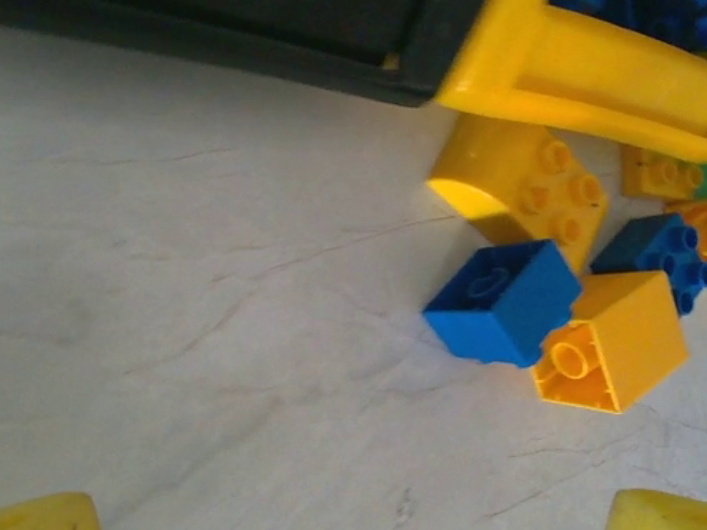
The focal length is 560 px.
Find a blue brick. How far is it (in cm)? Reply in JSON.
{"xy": [502, 300], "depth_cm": 14.7}
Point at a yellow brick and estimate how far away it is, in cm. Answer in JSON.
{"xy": [609, 343], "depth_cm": 16.5}
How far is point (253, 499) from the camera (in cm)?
14.8
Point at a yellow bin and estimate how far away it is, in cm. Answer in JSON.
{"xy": [613, 72], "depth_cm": 14.6}
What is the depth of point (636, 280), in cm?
17.7
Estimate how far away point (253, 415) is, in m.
0.149
